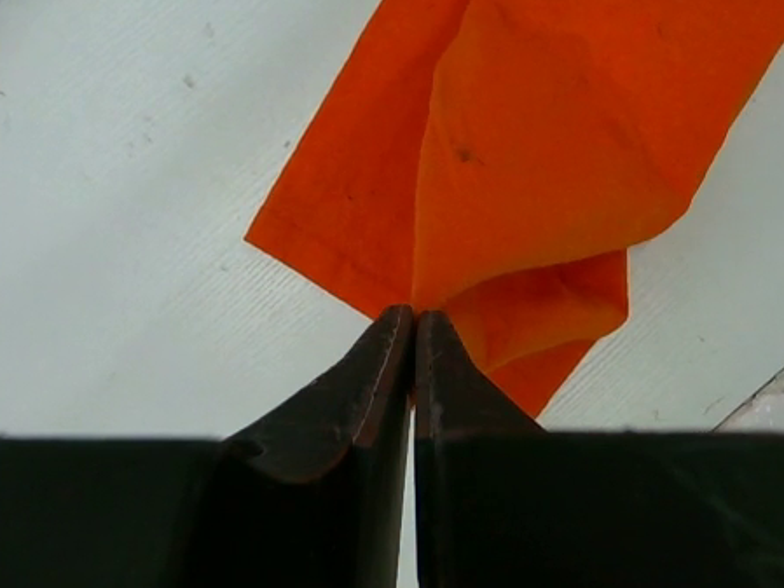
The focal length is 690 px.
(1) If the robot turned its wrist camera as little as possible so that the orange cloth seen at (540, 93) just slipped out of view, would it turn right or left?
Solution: left
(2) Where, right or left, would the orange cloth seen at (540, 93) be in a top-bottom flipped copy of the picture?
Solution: right
